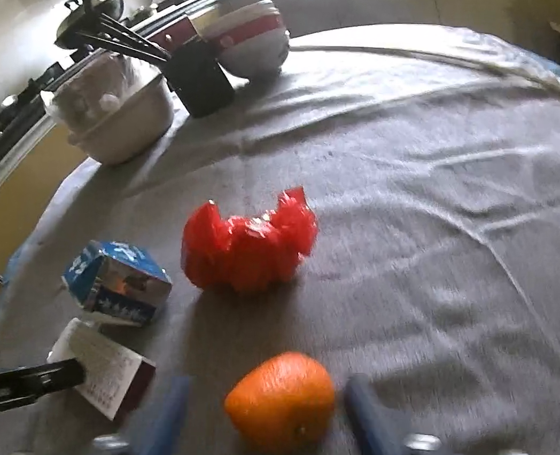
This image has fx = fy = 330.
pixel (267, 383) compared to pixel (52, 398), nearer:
Pixel (267, 383)
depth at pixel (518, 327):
13.0 cm
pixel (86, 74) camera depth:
36.3 cm
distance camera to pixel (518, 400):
10.7 cm
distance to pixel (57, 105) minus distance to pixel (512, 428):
28.9 cm
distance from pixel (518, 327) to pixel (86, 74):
52.2 cm
